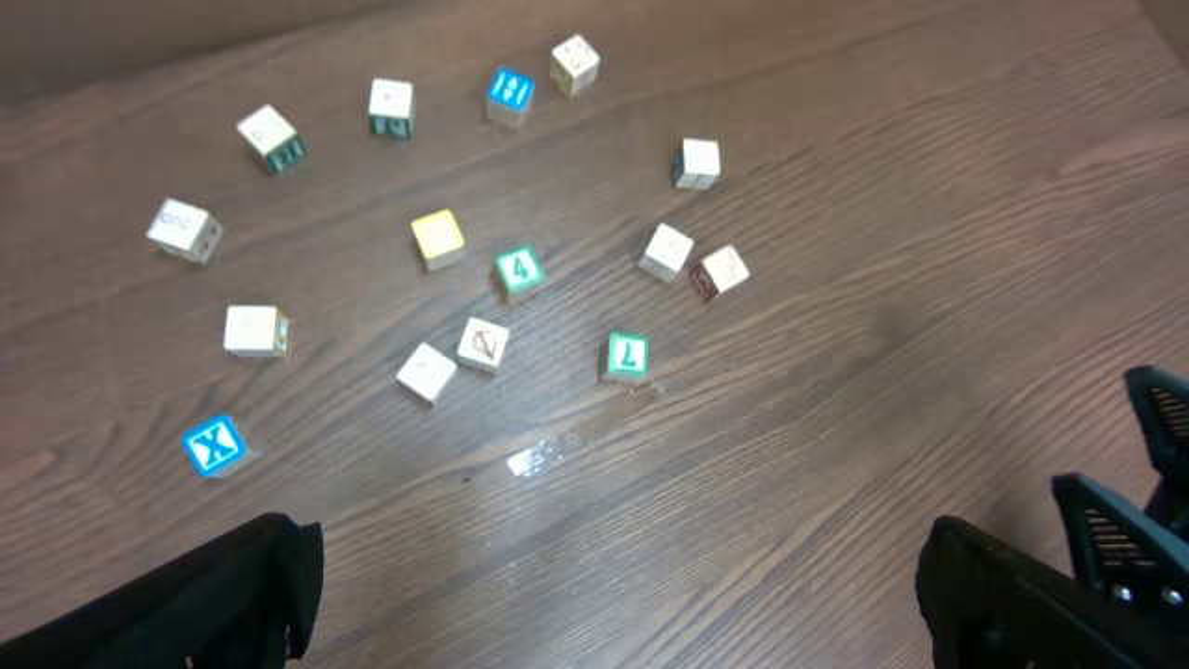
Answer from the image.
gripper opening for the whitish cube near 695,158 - 0.039 m.
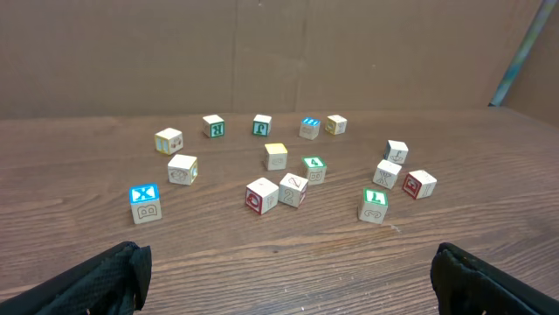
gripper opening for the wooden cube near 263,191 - 0.045 m.
